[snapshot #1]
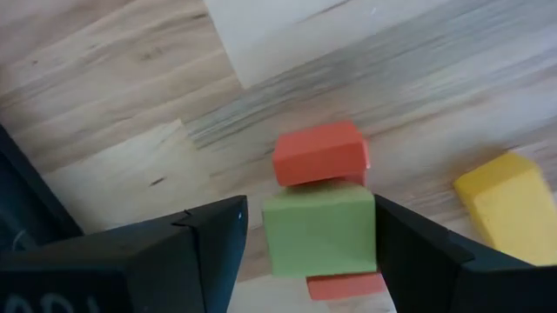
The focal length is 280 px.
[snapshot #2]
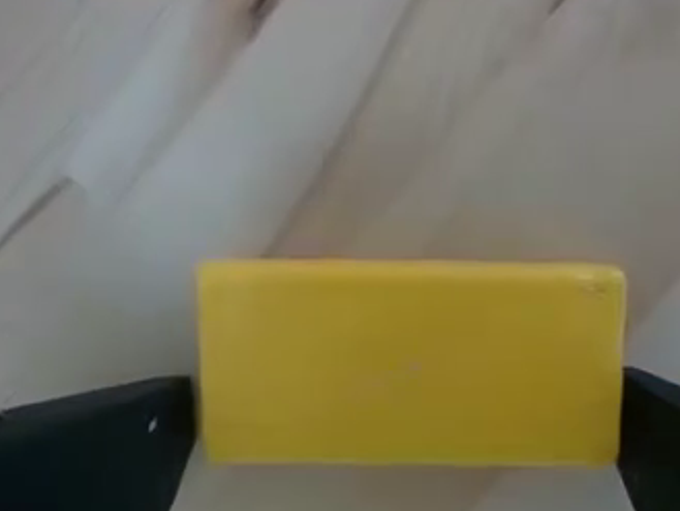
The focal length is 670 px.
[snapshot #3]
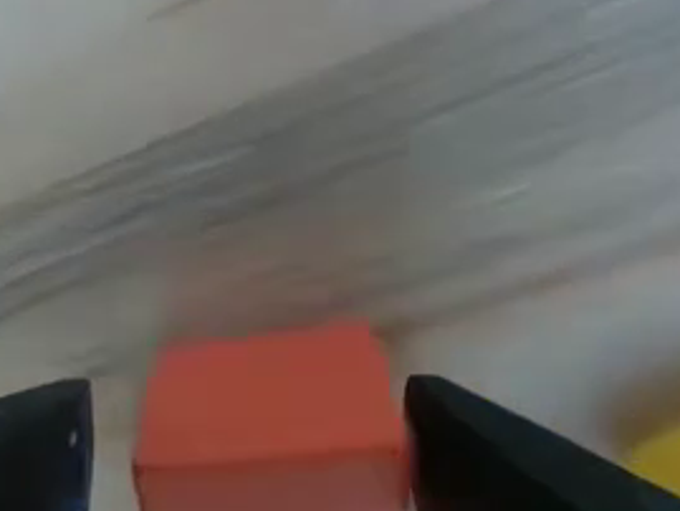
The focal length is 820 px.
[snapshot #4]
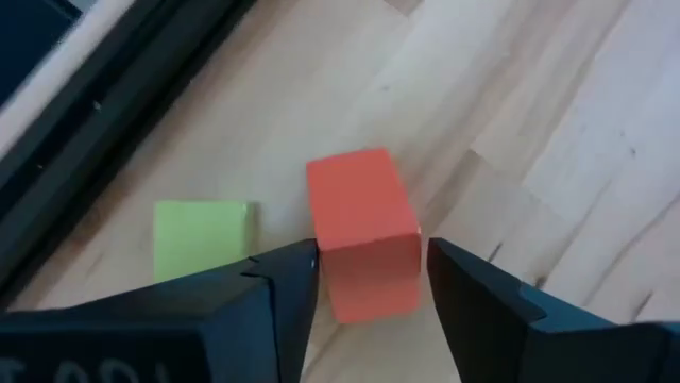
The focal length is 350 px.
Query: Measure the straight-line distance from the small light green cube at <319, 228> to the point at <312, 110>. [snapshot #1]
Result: 4.6 cm
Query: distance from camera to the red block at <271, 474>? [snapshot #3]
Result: 8.8 cm
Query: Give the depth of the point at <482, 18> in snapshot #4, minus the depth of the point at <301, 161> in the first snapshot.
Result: 3.1 cm
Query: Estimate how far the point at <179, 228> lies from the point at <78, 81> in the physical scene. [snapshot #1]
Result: 9.0 cm
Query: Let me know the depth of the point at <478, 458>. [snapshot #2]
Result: 8.4 cm
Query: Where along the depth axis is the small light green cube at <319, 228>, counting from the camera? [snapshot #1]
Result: 9.1 cm
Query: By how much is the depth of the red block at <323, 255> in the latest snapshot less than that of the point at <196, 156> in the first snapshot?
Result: 2.1 cm
